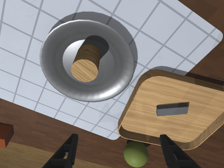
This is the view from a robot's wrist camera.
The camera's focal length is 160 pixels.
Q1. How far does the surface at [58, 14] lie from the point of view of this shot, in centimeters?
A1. 26.4 cm

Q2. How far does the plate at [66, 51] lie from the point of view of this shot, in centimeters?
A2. 30.0 cm

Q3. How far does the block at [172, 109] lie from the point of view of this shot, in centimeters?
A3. 37.1 cm

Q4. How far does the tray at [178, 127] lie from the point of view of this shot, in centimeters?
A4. 42.7 cm

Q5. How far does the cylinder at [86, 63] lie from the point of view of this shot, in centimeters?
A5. 25.3 cm

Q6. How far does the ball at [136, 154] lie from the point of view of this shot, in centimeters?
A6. 42.2 cm

